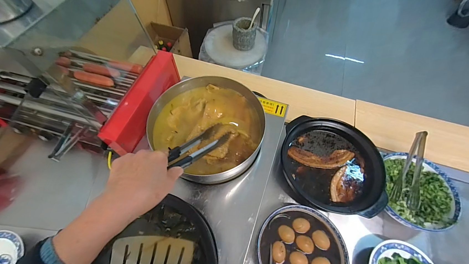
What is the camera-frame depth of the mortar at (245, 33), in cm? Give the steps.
Edge pixels: (244, 16), (244, 51)
True size across the view ≈ 21.1 cm
Size in the image = 51 - 16 = 35 px
Focal length ≈ 200 px
Depth = focal length · true size / size in the image = 200 · 21.1 / 35 = 120.6 cm
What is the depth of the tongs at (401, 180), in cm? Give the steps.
Edge pixels: (420, 131), (410, 210)
True size across the view ≈ 24.0 cm
Size in the image = √((420 - 410)² + (210 - 131)²) = 80 px
Depth = focal length · true size / size in the image = 200 · 24.0 / 80 = 60.0 cm
